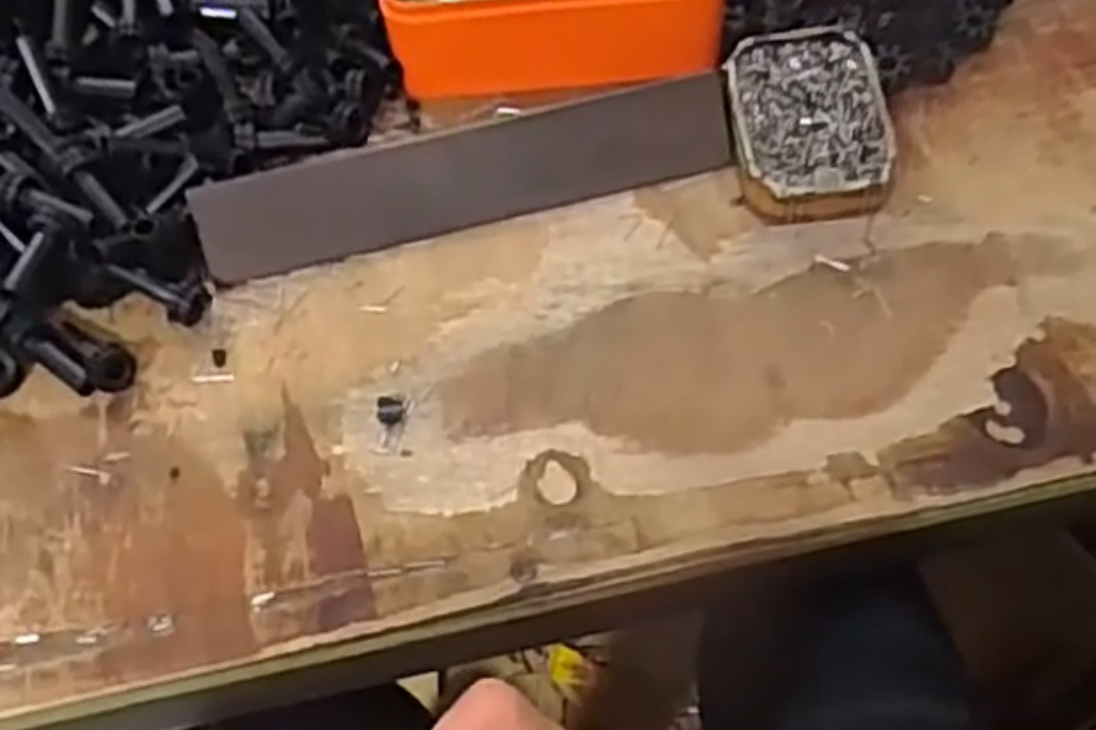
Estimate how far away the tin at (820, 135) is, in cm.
47.5
